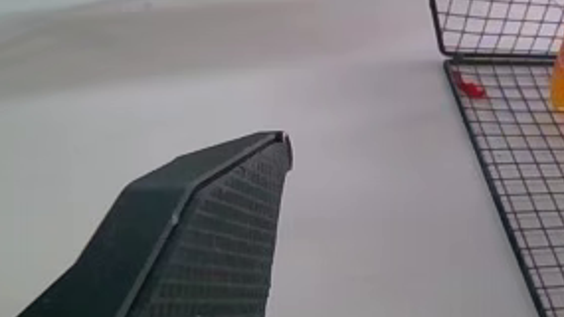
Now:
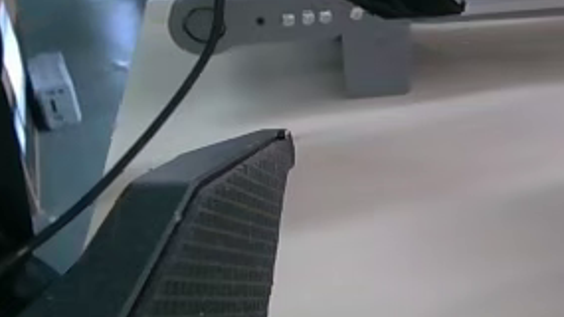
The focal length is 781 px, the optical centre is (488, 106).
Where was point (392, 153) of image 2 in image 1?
[241, 27]
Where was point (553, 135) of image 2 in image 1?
[387, 22]
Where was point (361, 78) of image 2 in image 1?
out of view
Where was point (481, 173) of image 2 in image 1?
[322, 50]
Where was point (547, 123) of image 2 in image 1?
[382, 11]
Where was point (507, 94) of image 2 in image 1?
out of view
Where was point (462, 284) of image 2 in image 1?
[304, 142]
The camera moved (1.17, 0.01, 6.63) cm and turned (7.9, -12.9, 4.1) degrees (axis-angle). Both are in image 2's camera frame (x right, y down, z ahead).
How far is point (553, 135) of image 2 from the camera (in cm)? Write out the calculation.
In image 1: (387, 22)
Lens distortion: small
Corrected for the turn = (387, 22) rotated by (-7.9, 12.9, -4.1) degrees = (562, 132)
Parallax in x = 562 - 553 = 9 px, too small to triangulate
Depth: about 46.7 cm
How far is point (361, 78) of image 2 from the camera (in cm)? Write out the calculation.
In image 1: out of view, so can't triangulate
Depth: about 49.1 cm
